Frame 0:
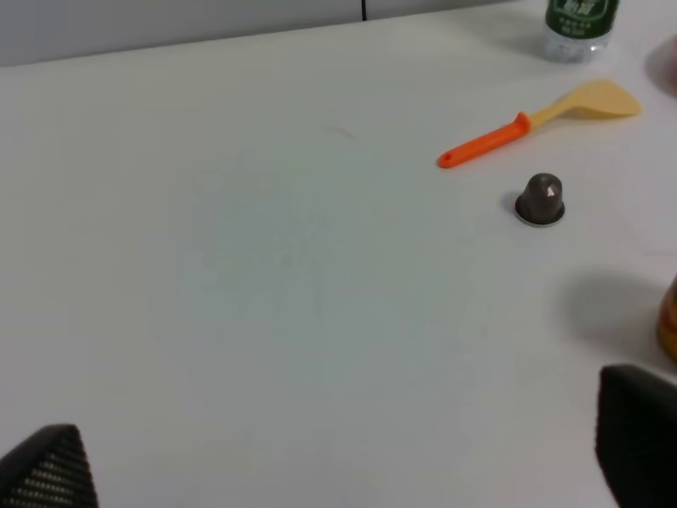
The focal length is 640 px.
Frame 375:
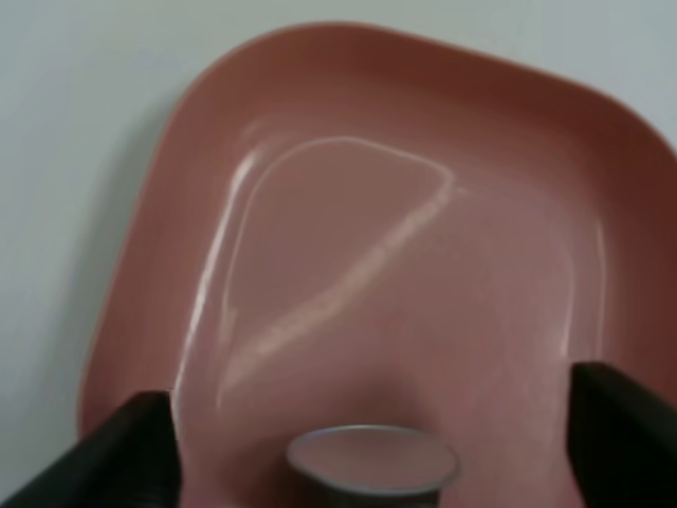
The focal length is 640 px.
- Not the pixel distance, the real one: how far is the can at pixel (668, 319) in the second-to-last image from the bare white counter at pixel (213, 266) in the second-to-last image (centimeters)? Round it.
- Around 31 cm
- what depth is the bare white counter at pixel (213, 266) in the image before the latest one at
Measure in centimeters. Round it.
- Around 48 cm
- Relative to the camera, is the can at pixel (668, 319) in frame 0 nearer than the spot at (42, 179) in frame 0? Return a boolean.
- True
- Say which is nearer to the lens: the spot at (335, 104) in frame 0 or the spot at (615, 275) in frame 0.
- The spot at (615, 275) in frame 0
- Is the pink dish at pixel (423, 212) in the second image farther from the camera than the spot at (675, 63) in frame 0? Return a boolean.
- False
